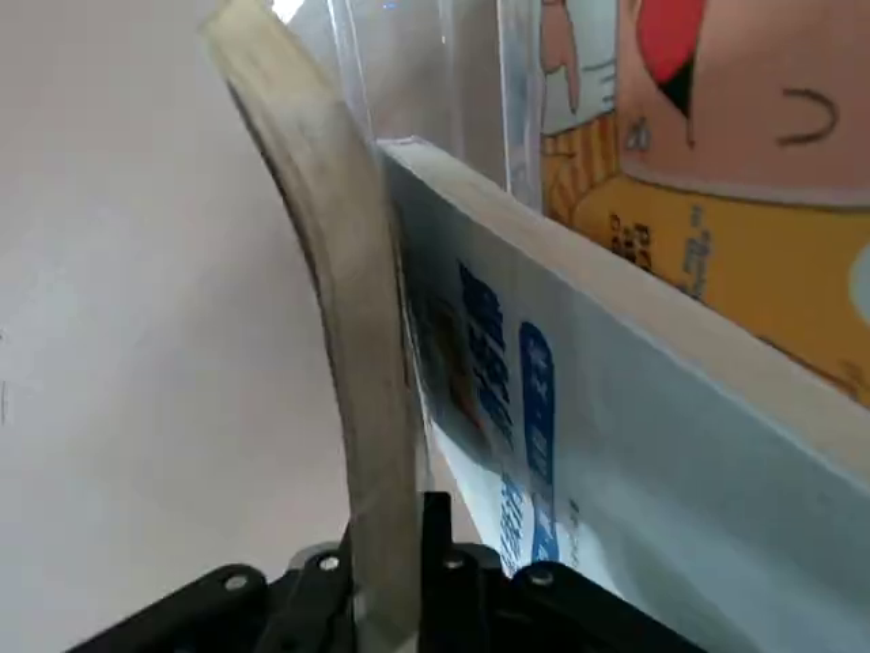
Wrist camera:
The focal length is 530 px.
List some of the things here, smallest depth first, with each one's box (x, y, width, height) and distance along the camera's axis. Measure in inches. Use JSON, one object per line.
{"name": "orange illustrated book", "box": [538, 0, 332, 405], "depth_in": 3.2}
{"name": "light blue book", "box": [383, 140, 487, 513], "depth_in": 4.8}

